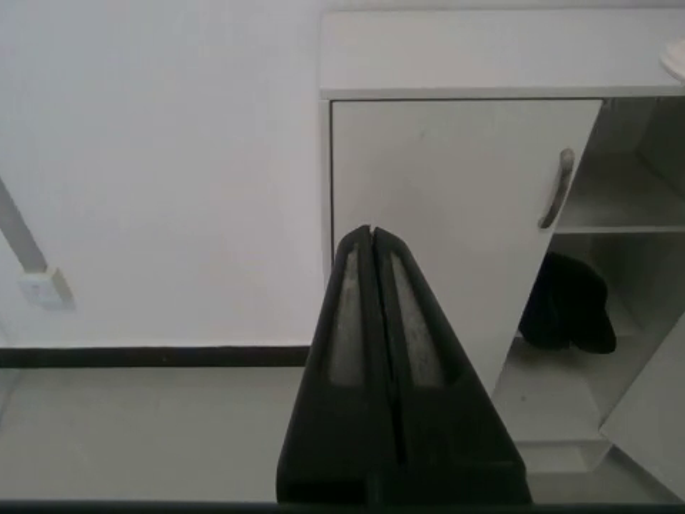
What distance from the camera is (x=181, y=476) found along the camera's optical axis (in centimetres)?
98.1

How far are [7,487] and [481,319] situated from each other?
3.342ft

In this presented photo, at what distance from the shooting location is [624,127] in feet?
2.60

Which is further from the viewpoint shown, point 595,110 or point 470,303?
point 470,303

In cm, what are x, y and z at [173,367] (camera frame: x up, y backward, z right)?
(-27.5, -115.5, -42.1)

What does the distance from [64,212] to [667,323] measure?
1.05m

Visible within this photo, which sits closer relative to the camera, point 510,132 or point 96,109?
point 510,132

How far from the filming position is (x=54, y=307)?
3.381ft

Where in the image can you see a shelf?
(628, 214)

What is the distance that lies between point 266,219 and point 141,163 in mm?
237

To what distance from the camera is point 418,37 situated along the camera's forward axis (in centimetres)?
55.8

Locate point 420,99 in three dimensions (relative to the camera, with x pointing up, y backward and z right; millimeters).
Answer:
(146, -437, 72)

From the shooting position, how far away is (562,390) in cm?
97.3

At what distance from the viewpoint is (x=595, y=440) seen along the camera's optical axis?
89.7 centimetres

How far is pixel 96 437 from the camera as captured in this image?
1.04m

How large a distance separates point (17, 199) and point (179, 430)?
585mm

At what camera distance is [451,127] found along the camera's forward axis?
1.497 feet
